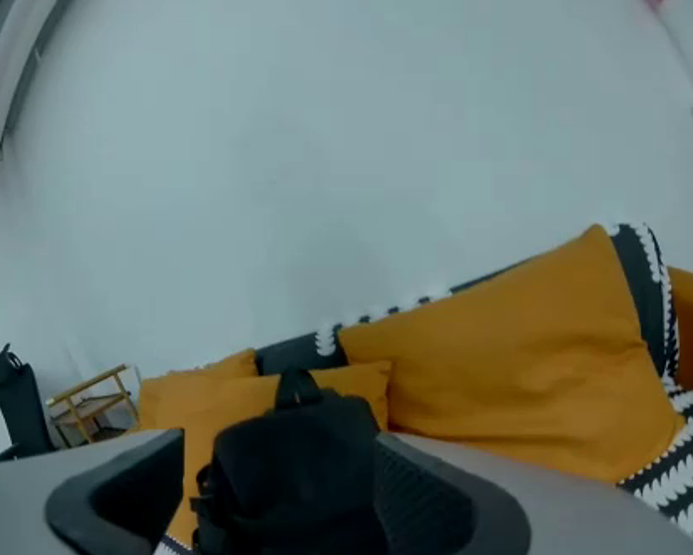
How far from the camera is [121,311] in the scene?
0.720 meters

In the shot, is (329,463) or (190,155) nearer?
(329,463)

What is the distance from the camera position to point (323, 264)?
549 mm

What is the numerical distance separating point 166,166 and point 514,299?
815 millimetres

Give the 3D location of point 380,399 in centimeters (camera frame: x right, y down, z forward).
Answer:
(5.5, 17.4, 34.6)

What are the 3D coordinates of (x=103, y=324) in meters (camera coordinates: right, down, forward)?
(-1.044, 0.175, 0.764)

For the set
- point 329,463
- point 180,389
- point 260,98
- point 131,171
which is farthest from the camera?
point 131,171

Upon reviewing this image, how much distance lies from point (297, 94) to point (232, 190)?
25.5 centimetres

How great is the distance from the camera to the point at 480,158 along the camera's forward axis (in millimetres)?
452

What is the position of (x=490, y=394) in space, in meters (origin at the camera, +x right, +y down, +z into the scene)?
(0.203, 0.149, 0.316)

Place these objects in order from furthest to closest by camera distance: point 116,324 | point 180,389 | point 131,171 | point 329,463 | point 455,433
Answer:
point 116,324, point 131,171, point 180,389, point 455,433, point 329,463

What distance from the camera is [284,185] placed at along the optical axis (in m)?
0.526

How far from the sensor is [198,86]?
0.498 metres

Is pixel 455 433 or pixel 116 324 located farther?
pixel 116 324

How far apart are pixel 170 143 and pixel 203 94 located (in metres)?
0.159

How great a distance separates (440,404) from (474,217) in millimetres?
335

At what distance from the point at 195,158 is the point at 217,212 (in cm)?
15.5

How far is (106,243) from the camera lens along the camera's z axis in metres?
0.663

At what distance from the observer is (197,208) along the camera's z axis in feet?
1.881

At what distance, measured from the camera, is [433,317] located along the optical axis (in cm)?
39.4

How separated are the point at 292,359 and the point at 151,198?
0.614 m

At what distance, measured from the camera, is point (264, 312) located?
602 millimetres

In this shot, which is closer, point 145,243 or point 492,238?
point 492,238
